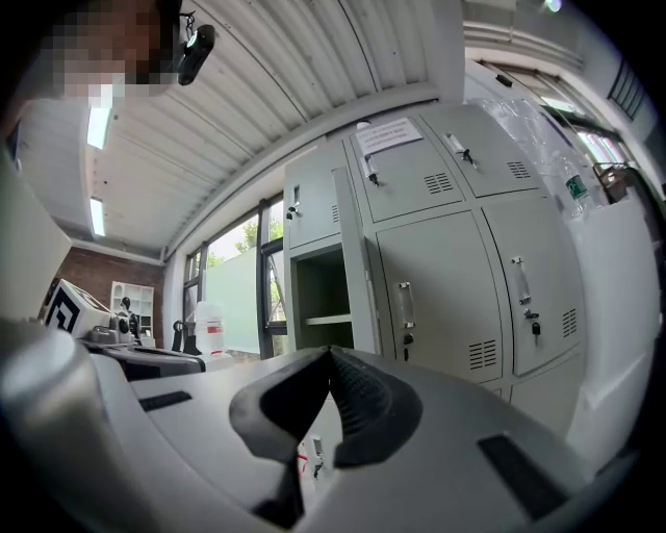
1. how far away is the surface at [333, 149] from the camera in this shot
I'd say 54.2 cm.
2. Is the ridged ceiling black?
White
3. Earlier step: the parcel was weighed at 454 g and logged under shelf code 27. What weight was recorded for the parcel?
454 g
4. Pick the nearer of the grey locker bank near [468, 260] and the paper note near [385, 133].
The nearer one is the grey locker bank.
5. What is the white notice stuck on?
Locker
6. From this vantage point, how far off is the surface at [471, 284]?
About 28.5 cm from the camera.
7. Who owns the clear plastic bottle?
Can't tell from the photo
